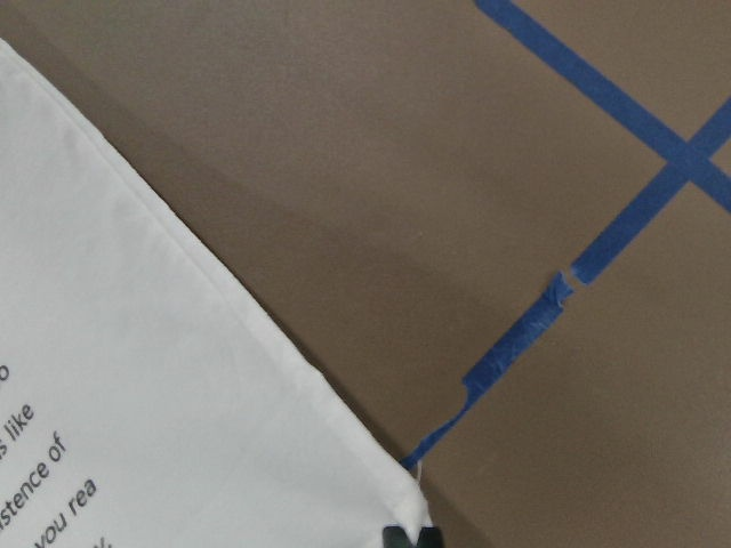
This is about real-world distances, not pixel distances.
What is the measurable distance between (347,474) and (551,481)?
80 millimetres

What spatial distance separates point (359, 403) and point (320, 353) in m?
0.03

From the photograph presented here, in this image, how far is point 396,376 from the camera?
213mm

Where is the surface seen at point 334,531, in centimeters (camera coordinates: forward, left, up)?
(18.5, 1.2, -9.1)

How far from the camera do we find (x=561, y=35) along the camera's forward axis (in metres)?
0.21

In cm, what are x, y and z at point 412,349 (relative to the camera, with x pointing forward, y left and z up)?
(21.3, -1.8, -3.1)

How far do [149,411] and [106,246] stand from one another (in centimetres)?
7.2

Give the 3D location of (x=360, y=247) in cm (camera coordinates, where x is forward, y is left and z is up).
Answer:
(21.9, 0.3, 1.0)

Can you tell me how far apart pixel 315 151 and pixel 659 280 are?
145mm

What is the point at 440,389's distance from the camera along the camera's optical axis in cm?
21.0

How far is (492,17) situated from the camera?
0.21 m

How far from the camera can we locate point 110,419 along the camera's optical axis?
0.710 feet

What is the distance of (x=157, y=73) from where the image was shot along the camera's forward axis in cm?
23.8

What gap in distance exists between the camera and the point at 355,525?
0.591 feet

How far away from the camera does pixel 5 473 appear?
0.23 metres

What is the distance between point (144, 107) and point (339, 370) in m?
0.15

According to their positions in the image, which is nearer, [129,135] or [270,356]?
[270,356]

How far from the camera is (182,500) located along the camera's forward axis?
207 mm

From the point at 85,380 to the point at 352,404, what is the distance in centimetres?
11.2

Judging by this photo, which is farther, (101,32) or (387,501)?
(101,32)

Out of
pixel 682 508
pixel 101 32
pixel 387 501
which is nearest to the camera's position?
pixel 387 501

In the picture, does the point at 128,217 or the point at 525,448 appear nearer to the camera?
the point at 525,448

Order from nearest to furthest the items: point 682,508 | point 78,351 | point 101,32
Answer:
point 682,508, point 78,351, point 101,32
